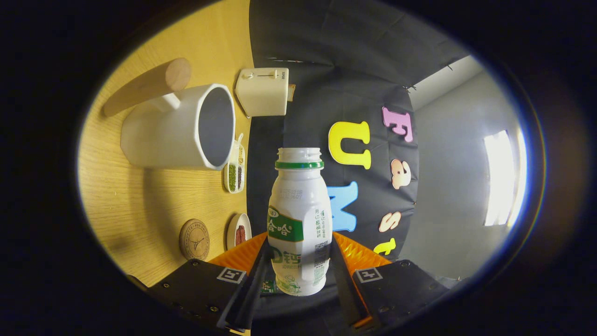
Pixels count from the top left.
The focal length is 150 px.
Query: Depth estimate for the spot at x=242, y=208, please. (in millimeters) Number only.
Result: 579
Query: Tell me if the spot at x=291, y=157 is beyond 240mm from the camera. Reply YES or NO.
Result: NO
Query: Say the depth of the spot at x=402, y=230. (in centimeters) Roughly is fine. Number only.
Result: 104
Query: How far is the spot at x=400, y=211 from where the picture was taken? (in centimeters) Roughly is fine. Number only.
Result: 103
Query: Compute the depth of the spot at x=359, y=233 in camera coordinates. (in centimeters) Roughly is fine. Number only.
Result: 93
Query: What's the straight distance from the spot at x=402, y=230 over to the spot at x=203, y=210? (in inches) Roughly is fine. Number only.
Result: 56
